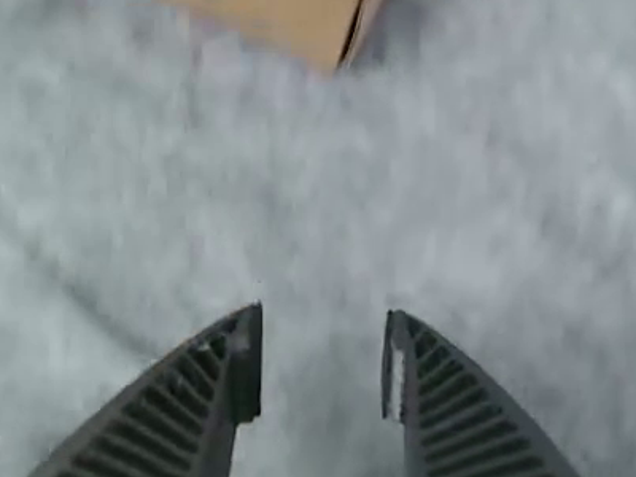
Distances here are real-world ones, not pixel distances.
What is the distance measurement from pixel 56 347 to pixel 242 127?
0.229 ft

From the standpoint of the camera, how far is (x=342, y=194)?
0.606 feet

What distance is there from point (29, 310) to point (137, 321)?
0.02 metres

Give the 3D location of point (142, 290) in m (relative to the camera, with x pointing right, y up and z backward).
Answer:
(-0.041, -0.012, -0.170)

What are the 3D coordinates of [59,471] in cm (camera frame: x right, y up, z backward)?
(-3.1, -2.8, -9.0)

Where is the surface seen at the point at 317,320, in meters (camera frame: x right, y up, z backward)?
(0.000, -0.020, -0.173)

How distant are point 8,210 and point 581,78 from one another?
15.9cm

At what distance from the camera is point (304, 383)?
0.17 m

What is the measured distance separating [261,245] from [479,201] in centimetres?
5.9

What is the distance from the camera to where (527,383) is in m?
0.17

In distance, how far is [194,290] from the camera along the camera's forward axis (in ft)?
0.56

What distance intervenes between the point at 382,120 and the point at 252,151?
3.7cm

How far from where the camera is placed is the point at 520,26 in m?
0.21

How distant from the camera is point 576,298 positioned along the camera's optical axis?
183 millimetres

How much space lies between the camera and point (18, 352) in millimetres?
162

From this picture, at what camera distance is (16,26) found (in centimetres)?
19.0

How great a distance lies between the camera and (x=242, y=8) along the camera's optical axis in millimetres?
191

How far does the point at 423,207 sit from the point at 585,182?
1.87 inches
